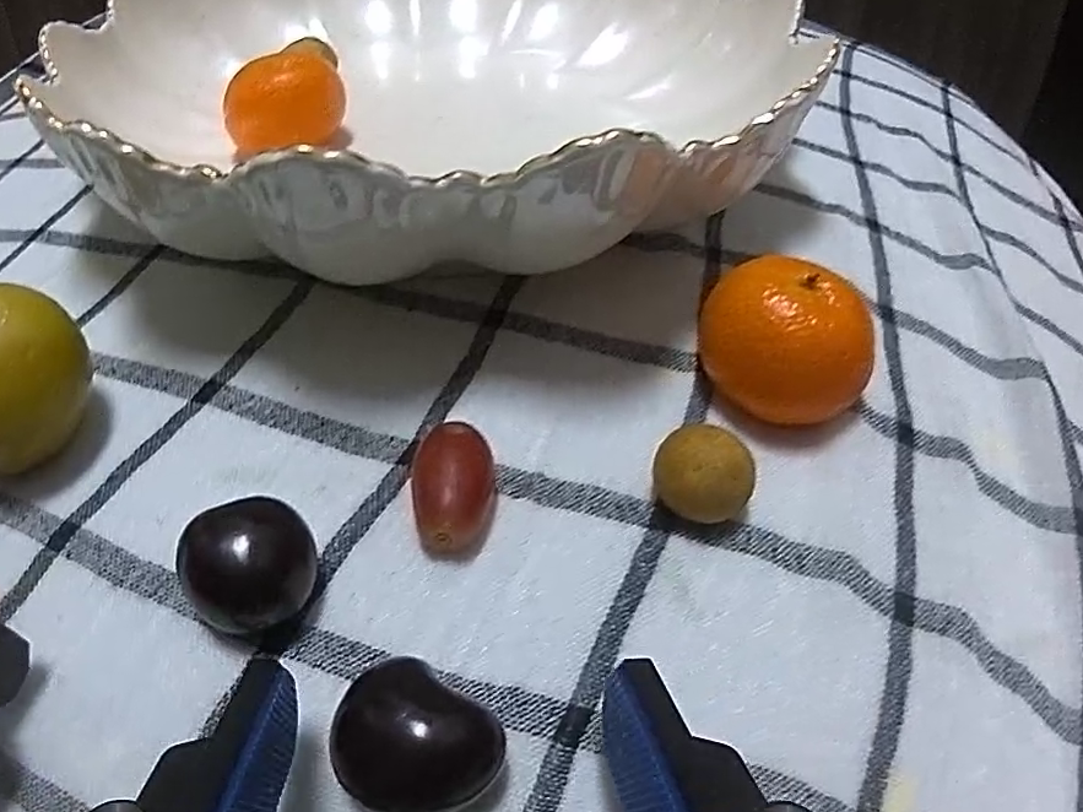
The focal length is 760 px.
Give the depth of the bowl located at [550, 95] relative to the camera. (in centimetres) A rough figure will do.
29
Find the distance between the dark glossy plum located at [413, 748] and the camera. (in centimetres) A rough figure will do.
11
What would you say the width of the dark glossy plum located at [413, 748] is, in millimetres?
27
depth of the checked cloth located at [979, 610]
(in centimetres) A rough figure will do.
14
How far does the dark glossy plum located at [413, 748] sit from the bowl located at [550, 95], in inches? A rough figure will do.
11
